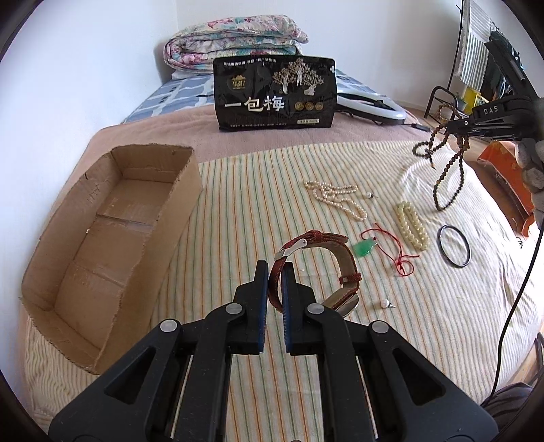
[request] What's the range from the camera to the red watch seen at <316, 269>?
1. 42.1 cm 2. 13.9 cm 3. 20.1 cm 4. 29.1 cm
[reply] 3
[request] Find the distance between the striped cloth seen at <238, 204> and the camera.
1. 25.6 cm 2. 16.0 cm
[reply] 1
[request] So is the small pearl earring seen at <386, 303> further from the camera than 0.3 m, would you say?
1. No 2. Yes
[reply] 1
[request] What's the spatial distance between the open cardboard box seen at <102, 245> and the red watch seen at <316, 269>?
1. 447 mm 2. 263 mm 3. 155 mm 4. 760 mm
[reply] 2
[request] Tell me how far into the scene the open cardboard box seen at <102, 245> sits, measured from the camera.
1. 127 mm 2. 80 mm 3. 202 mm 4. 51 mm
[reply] 3
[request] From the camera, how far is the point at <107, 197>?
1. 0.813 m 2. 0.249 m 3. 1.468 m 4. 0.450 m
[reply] 2
